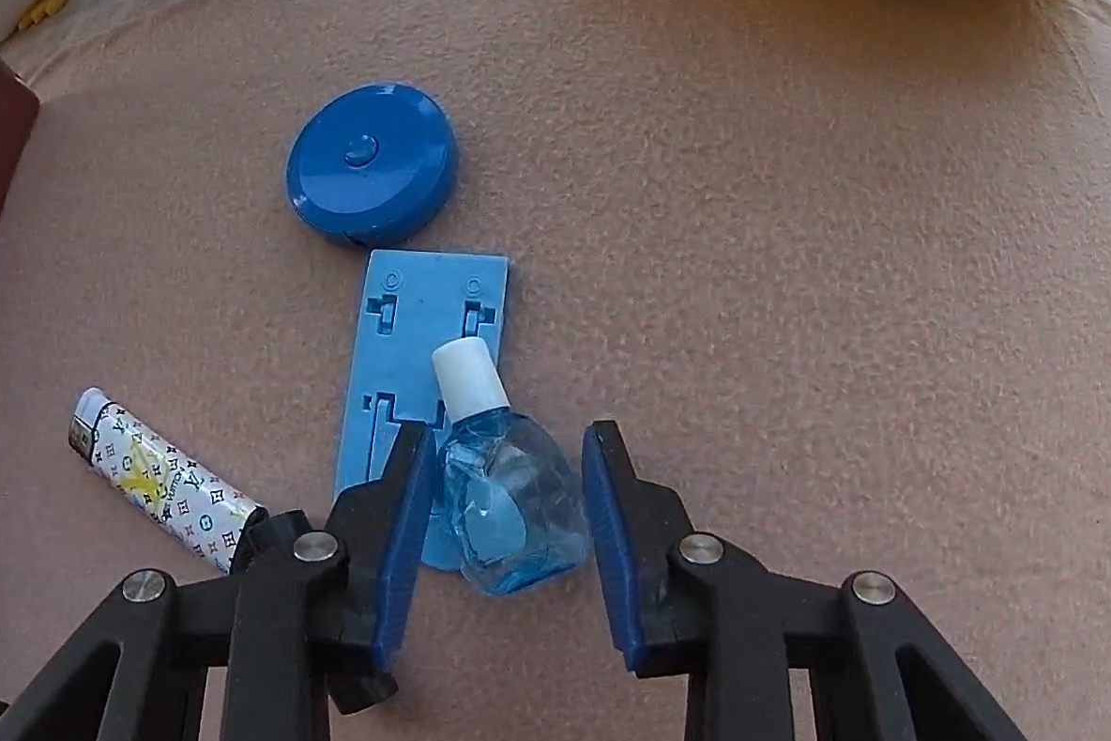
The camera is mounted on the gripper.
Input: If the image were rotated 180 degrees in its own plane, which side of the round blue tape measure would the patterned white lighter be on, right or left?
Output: Right
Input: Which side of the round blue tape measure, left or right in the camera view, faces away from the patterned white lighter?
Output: Right
